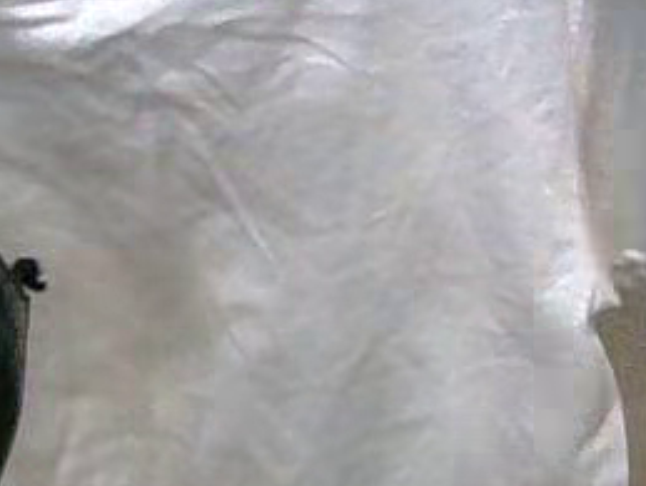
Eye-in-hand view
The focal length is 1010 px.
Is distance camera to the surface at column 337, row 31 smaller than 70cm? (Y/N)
Y
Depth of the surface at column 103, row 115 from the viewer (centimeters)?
33.0cm
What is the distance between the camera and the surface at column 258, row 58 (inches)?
13.8in
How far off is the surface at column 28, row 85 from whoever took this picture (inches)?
12.3in
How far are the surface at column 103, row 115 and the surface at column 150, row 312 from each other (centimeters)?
9.1cm
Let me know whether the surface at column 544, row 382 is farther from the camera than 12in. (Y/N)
Y
